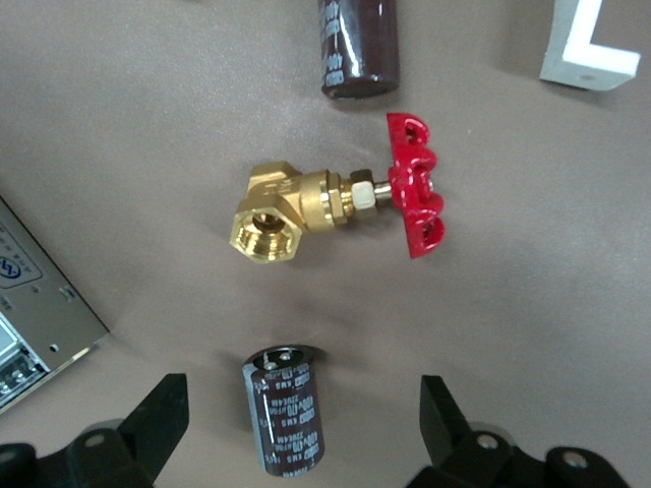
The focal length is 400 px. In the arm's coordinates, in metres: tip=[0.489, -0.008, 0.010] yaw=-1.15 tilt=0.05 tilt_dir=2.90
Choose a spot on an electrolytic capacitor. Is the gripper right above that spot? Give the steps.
Electrolytic capacitor: pixel (286, 409)
Where the gripper would land: (304, 397)
Gap right in the image ≈ -0.006 m
Gap up in the image ≈ -0.002 m
Image right, in the arm's axes = (cos(yaw), sin(yaw)) = (cos(-1.15), sin(-1.15)) = (0.408, -0.913)
Image up, in the arm's axes = (-sin(yaw), cos(yaw)) = (0.913, 0.408)
Move = gap right * image right + gap up * image up = -0.006 * (0.408, -0.913) + (-0.002) * (0.913, 0.408) = (-0.004, 0.005) m
New position = tip + move = (0.489, -0.008) + (-0.004, 0.005) = (0.485, -0.003) m
Distance to move = sqrt((-0.004)^2 + 0.005^2) = 0.006 m
Lined up (within 0.02 m)? 0.006 < 0.02, so yes
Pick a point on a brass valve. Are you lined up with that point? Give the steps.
Brass valve: pixel (340, 200)
Where the gripper would land: (304, 397)
Gap right in the image ≈ 0.017 m
Gap up in the image ≈ 0.081 m
Image right, in the arm's axes = (cos(yaw), sin(yaw)) = (cos(-1.15), sin(-1.15)) = (0.408, -0.913)
Image up, in the arm's axes = (-sin(yaw), cos(yaw)) = (0.913, 0.408)
Move = gap right * image right + gap up * image up = 0.017 * (0.408, -0.913) + 0.081 * (0.913, 0.408) = (0.081, 0.018) m
New position = tip + move = (0.489, -0.008) + (0.081, 0.018) = (0.570, 0.010) m
Distance to move = sqrt(0.081^2 + 0.018^2) = 0.083 m
Lined up (within 0.02 m)? 0.083 >= 0.02, so no
